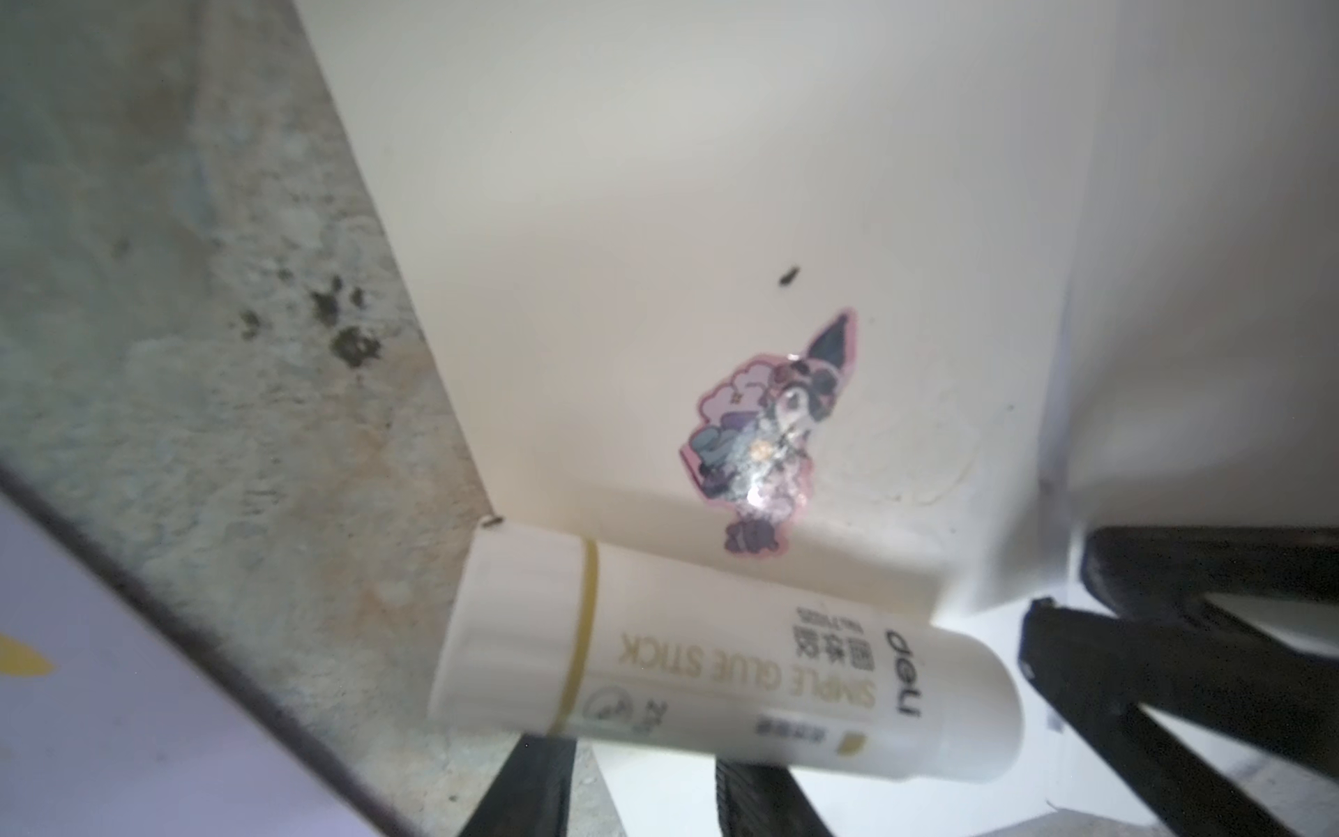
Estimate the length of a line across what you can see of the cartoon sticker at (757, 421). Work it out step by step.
Actual span ≈ 2.0 cm
Endpoints: (699, 402), (809, 438)
Span in the image = √((809 − 699)² + (438 − 402)²) = 116 px
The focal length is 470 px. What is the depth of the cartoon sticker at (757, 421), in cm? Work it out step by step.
Depth = focal length × actual span ÷ span in the image = 470 × 2.0 ÷ 116 = 8.1 cm
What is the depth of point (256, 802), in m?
0.092
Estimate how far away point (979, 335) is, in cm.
7.7
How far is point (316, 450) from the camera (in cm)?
7.2
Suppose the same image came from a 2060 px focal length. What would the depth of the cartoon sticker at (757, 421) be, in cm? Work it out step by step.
Depth = focal length × actual span ÷ span in the image = 2060 × 2.0 ÷ 116 = 35.5 cm
